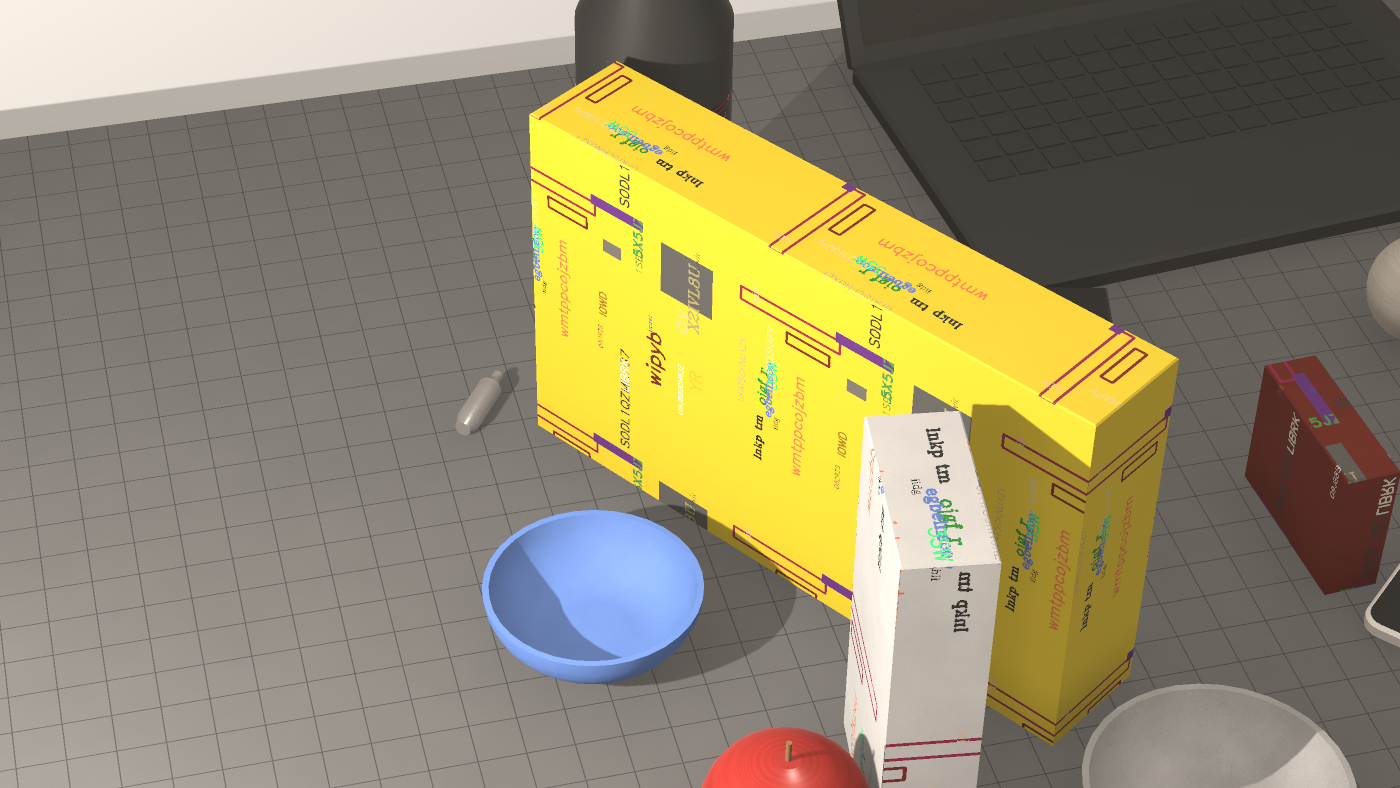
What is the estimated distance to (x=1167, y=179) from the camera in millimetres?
1614

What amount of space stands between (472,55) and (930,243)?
0.608 metres

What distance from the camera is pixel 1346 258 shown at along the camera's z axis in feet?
5.193

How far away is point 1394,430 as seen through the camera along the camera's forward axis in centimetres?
147.8

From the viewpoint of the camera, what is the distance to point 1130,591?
1.301 meters

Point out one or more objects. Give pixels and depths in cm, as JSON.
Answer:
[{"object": "bowl", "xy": [593, 595], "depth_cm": 137.6}]

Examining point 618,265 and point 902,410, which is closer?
point 902,410

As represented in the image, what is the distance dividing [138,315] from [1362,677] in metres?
0.640

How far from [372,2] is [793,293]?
582 mm

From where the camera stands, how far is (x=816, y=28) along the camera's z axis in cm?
187.3

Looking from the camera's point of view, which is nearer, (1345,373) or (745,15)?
(1345,373)

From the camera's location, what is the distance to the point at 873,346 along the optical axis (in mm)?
1262

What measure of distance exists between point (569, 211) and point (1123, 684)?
0.331m

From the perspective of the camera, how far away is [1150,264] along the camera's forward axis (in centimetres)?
156.2

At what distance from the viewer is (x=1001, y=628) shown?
129.7 centimetres

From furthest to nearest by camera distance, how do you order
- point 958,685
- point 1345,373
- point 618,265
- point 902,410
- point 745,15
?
point 745,15 > point 1345,373 > point 618,265 > point 902,410 > point 958,685

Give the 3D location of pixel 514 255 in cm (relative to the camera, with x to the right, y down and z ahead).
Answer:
(-9.8, -7.3, 157.4)

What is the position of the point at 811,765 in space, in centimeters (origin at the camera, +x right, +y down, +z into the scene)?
(4.6, 15.2, 121.5)
